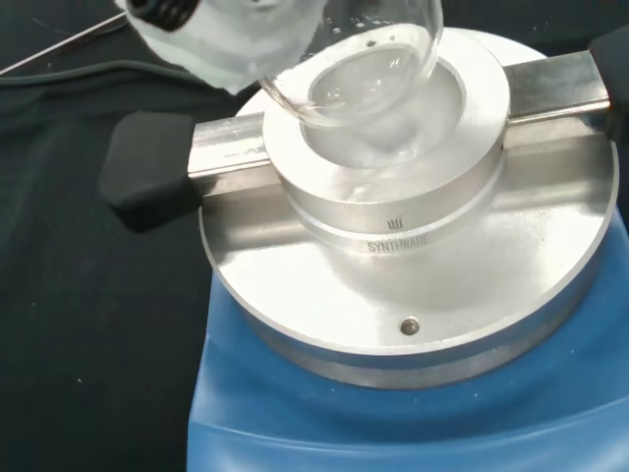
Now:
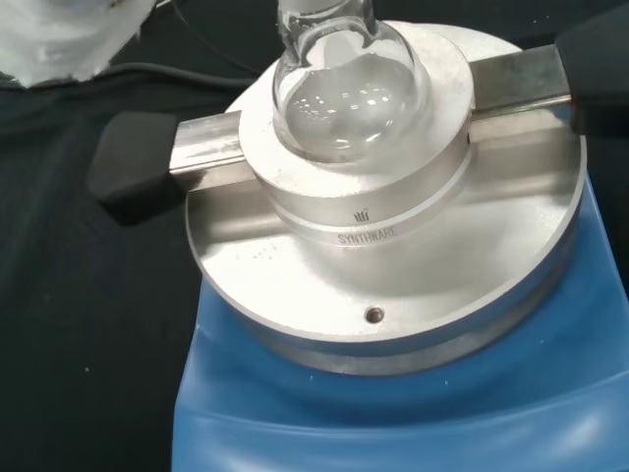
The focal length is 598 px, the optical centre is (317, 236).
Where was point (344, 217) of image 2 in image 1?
[377, 225]
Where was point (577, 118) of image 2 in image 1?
[614, 125]
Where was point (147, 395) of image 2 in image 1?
[146, 408]
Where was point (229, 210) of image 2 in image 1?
[247, 216]
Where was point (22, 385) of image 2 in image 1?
[9, 398]
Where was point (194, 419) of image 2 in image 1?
[208, 435]
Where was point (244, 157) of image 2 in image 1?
[269, 161]
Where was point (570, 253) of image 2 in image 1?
[598, 262]
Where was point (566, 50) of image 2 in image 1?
[603, 56]
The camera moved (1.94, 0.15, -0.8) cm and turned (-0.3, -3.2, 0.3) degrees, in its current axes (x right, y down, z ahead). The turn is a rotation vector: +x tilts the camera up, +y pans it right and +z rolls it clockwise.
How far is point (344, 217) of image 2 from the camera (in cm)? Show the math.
Same point in image 1: (377, 225)
Lens distortion: small
With the camera's turn undone = (377, 225) rotated by (0.3, 3.2, -0.3) degrees = (411, 221)
Parallax in x = 411 - 344 = 67 px
Pixels from centre = 411 - 317 = 94 px
Depth = (focal length · move right - pixels from centre · move ahead) / parallax = (598 · 1.94 - 94 · (-0.8)) / 67 = (1160.12 - (-75.2)) / 67 = 1235.32 / 67 = 18.4 cm
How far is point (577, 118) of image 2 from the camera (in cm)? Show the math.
Same point in image 1: (614, 125)
Lens distortion: small
With the camera's turn undone = (614, 125) rotated by (0.3, 3.2, -0.3) degrees = (657, 117)
Parallax in x = 657 - 577 = 80 px
Pixels from centre = 657 - 317 = 340 px
Depth = (focal length · move right - pixels from centre · move ahead) / parallax = (598 · 1.94 - 340 · (-0.8)) / 80 = (1160.12 - (-272)) / 80 = 1432.12 / 80 = 17.9 cm
